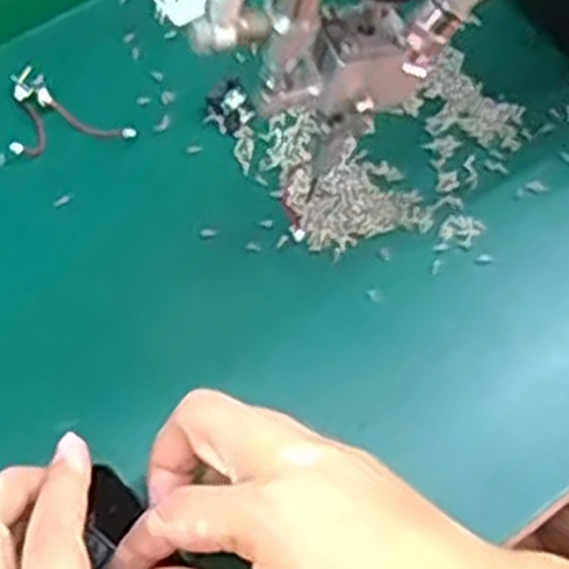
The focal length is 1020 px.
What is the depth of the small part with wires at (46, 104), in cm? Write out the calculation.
Edge pixels: (14, 75), (126, 142)
Actual size ≈ 6.5 cm
Size in the image = √((126 - 14)² + (142 - 75)²) = 131 px
Distance from the camera = focal length · actual size / size in the image = 1020 · 6.5 / 131 = 50.6 cm
